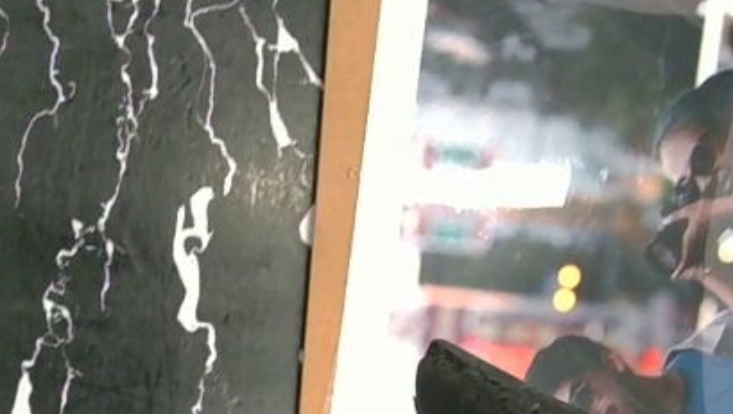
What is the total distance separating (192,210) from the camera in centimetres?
27.5

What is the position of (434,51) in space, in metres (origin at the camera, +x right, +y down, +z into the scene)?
(0.022, -0.056, 0.296)

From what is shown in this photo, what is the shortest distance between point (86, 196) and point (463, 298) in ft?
0.467

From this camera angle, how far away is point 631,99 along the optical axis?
0.315m

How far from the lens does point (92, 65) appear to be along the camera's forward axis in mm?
268

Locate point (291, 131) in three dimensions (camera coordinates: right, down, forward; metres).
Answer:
(-0.028, -0.027, 0.285)

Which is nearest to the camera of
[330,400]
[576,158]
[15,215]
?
[15,215]

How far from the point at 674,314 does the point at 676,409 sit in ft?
0.118

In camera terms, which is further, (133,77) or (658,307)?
(658,307)

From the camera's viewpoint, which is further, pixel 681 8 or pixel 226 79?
pixel 681 8

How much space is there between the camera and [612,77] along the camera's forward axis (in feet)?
1.028

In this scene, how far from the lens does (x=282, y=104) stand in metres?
0.284

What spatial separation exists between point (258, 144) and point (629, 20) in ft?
0.473

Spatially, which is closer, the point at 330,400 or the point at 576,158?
the point at 330,400

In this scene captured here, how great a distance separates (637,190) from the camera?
31.5cm

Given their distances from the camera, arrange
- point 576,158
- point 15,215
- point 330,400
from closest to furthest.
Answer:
point 15,215 → point 330,400 → point 576,158

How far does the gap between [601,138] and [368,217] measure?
92 mm

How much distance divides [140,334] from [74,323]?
0.024 metres

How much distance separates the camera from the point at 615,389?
31.2 centimetres

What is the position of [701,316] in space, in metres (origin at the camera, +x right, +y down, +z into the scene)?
(0.122, 0.042, 0.321)

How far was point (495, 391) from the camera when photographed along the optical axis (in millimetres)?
118

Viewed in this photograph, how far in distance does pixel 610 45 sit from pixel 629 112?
0.025 m

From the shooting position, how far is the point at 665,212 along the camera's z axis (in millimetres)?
318
